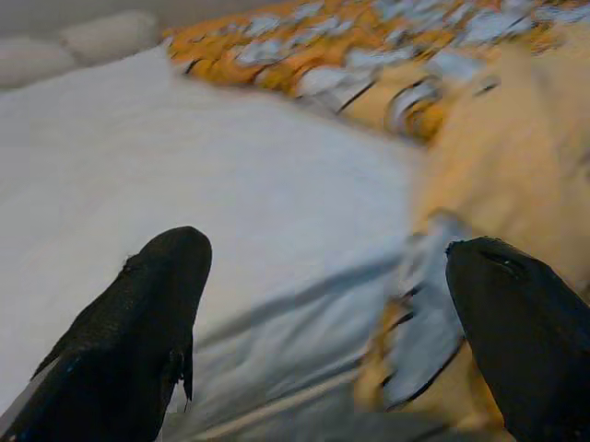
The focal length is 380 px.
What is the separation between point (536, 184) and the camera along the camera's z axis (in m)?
0.363

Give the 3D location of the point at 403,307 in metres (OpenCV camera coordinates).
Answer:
(0.101, 0.081, 0.364)

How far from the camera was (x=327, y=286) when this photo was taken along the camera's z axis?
375 mm

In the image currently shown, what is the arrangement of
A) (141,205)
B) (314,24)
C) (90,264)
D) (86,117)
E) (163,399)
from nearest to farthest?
(163,399), (90,264), (141,205), (86,117), (314,24)

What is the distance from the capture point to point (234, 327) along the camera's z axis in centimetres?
36.0

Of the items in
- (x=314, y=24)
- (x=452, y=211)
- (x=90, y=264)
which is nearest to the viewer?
(x=452, y=211)

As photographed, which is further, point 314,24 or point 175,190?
point 314,24

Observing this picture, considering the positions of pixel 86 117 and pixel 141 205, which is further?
pixel 86 117

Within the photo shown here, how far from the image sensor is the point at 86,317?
64 mm

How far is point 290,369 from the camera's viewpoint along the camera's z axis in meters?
0.373

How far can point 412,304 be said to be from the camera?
36.4 cm

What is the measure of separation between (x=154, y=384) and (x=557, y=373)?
0.069 m

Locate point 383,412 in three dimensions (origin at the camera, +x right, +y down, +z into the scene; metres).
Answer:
(0.085, 0.190, 0.380)

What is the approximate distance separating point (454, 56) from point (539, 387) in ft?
2.217

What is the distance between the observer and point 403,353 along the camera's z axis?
14.45 inches

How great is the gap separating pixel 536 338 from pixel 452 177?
13.39 inches

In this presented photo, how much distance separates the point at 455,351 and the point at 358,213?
17.4 centimetres

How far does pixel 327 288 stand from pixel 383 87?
1.050 feet

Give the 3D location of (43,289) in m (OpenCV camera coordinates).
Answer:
(-0.282, 0.074, 0.421)

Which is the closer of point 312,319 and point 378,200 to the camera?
point 312,319

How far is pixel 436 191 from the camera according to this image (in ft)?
1.245

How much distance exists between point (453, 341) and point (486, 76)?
13.71 inches

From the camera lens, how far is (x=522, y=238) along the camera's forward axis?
356 mm
